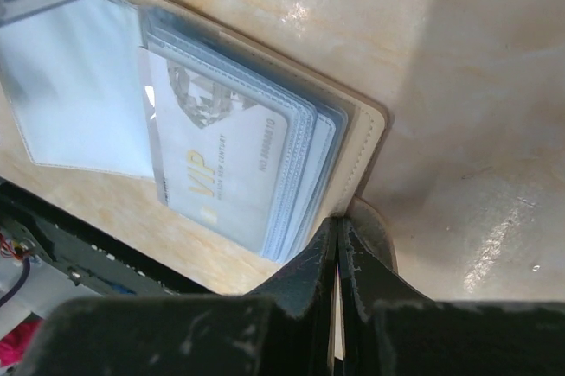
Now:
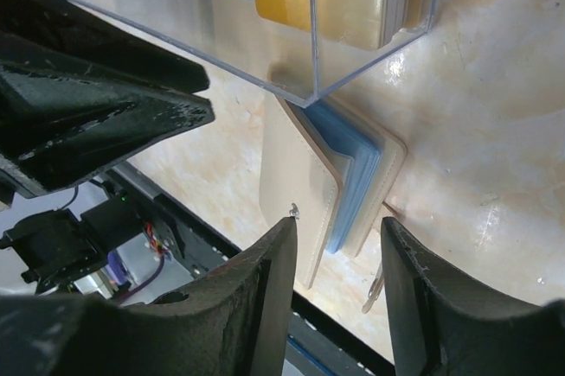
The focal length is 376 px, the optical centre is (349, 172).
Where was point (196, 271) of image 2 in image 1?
[75, 274]
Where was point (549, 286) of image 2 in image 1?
[545, 272]
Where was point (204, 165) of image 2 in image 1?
hidden
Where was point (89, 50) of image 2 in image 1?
out of view
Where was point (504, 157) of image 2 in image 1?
[505, 110]
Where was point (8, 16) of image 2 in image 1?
out of view
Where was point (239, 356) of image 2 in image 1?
on the gripper
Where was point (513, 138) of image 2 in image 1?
[525, 80]
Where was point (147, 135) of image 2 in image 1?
out of view
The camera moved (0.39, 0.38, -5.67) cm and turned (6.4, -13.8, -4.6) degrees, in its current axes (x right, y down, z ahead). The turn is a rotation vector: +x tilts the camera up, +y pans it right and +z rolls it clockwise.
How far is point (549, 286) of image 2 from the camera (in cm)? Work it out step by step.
In image 1: (545, 272)
Lens distortion: small
With the camera's turn undone = (545, 272) rotated by (-6.4, 13.8, 4.6) degrees = (679, 365)
Shift in x = 679 − 549 = 130 px
Pixels from centre = 679 − 349 = 330 px
Depth = (focal length × move right − pixels from centre × move ahead) ÷ shift = (376 × 0.39 − 330 × (-5.67)) ÷ 130 = (146.64 − (-1871.1)) ÷ 130 = 2017.74 ÷ 130 = 15.5 cm
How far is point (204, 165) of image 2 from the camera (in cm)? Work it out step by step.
In image 1: hidden, so can't triangulate
Depth ≈ 32.3 cm
